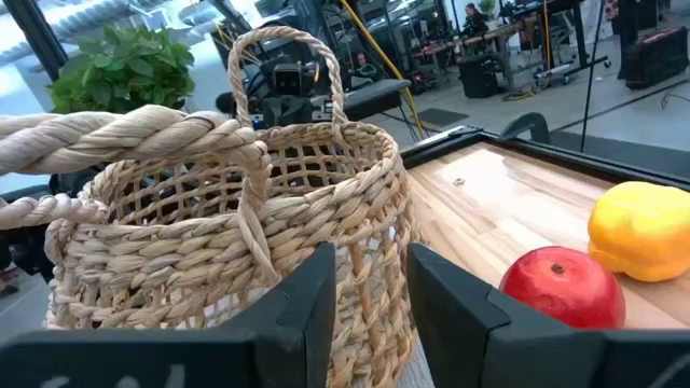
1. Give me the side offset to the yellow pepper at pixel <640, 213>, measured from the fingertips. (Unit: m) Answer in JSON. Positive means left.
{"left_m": -0.224}
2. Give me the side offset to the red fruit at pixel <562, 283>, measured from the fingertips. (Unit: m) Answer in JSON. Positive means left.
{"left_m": -0.136}
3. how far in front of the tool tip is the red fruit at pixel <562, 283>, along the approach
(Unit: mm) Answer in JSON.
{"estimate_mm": 101}
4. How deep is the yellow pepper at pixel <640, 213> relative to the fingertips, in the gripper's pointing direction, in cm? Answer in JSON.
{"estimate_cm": 15.6}
